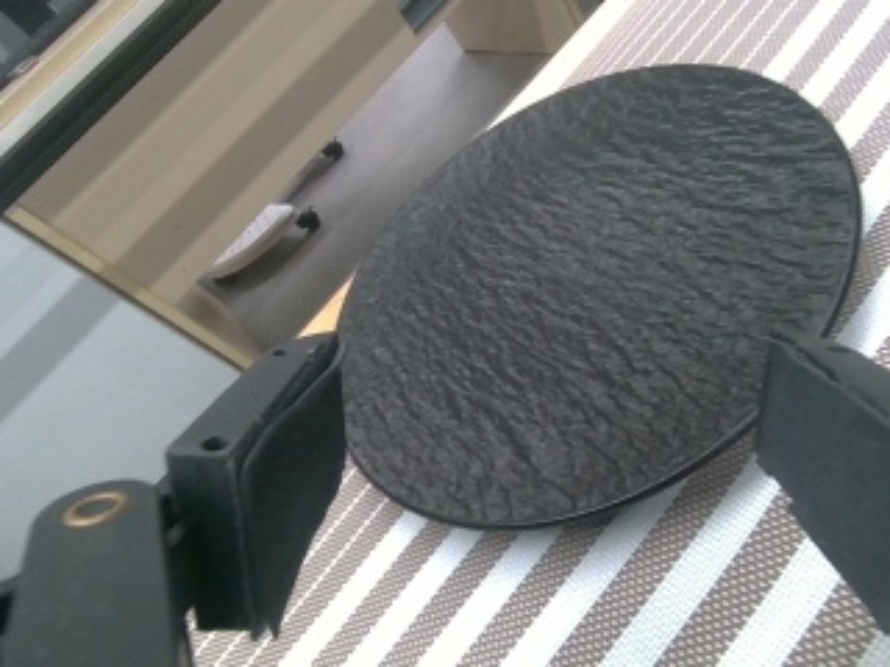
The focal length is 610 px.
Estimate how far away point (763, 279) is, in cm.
18.6
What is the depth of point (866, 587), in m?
0.078
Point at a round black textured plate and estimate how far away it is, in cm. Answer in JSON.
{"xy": [629, 234], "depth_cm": 23.2}
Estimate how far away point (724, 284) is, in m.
0.195
